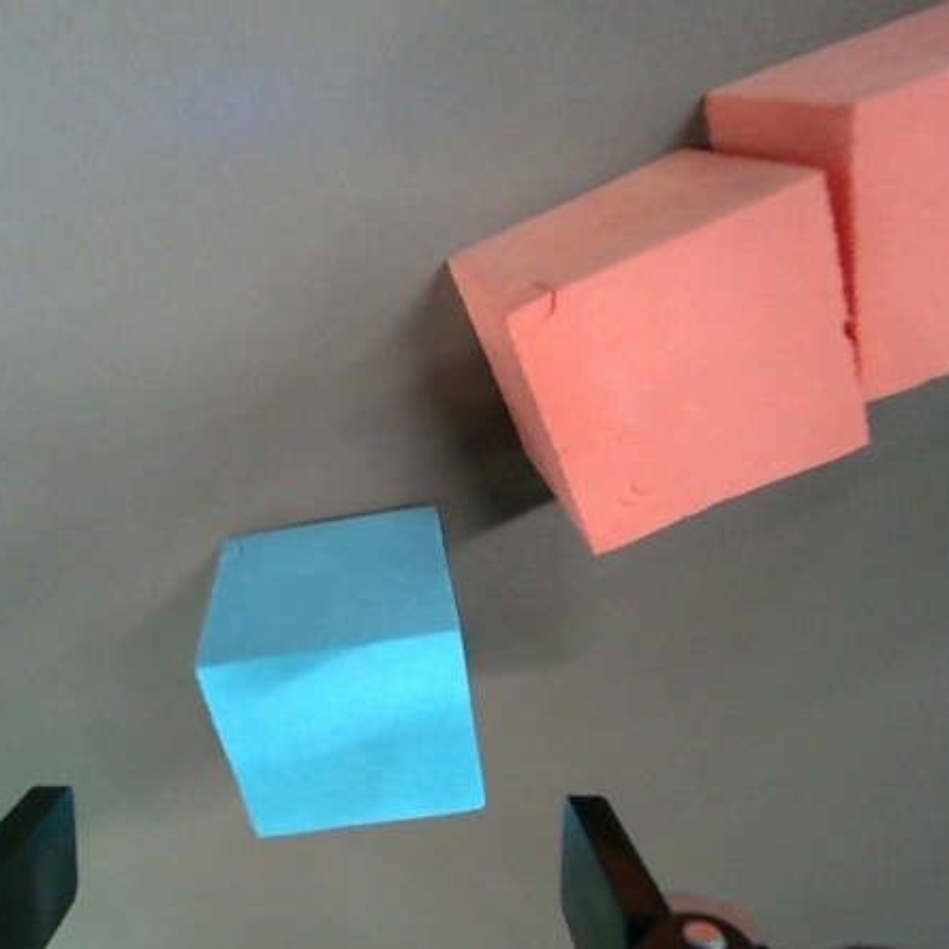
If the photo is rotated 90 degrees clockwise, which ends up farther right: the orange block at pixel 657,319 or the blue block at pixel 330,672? the orange block
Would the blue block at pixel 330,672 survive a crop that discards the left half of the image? no
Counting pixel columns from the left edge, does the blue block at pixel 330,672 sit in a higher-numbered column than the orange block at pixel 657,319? no
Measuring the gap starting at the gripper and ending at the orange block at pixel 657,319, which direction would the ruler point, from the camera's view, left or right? right
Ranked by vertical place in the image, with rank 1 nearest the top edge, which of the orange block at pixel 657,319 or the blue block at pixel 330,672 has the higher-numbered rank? the blue block
